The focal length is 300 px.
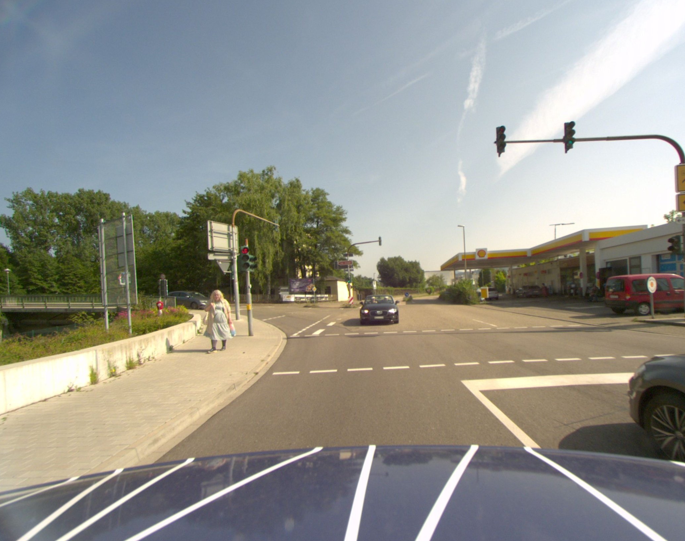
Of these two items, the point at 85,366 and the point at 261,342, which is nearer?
the point at 85,366

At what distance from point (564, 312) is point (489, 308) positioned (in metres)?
5.36

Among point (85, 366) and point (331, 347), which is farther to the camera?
point (331, 347)

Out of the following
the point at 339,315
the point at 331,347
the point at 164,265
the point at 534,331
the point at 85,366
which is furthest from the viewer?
the point at 164,265

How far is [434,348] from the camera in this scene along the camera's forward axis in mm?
7838

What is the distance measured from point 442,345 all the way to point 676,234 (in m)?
16.7

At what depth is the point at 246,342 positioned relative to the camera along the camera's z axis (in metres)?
10.5

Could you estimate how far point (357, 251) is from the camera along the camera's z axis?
4010cm

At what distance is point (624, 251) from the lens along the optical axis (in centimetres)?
1836

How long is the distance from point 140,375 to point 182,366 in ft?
2.78

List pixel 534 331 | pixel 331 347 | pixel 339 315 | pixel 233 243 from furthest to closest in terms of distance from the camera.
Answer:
pixel 339 315
pixel 233 243
pixel 534 331
pixel 331 347

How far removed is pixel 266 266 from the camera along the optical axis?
127 feet

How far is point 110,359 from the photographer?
593cm

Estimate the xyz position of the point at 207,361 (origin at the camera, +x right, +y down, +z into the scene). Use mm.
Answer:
(-3264, 2246, 7637)

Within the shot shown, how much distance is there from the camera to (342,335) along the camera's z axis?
1135cm

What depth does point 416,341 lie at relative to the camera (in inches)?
353

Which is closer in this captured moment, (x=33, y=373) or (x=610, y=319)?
(x=33, y=373)

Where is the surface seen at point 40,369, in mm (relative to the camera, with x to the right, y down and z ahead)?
(-4471, 1493, 4896)

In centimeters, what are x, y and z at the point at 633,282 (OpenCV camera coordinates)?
(1247, 47, 1173)

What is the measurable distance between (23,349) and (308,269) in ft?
127

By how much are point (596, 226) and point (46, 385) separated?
28.1 metres

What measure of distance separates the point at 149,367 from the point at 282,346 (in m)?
3.62

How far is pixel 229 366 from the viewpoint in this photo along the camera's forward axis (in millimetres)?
7071
